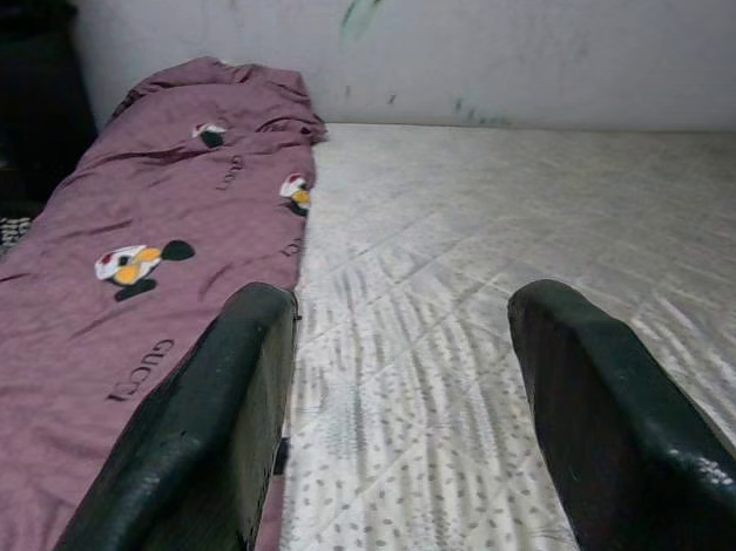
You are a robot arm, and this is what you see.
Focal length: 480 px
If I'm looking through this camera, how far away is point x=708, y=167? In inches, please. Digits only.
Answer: 44.9
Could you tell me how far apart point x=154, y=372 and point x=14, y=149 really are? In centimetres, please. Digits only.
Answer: 72.1
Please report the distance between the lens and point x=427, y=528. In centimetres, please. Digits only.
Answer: 42.2
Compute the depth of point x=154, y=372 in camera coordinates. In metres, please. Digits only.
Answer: 0.526
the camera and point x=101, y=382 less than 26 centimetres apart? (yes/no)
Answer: No
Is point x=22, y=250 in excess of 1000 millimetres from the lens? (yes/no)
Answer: No
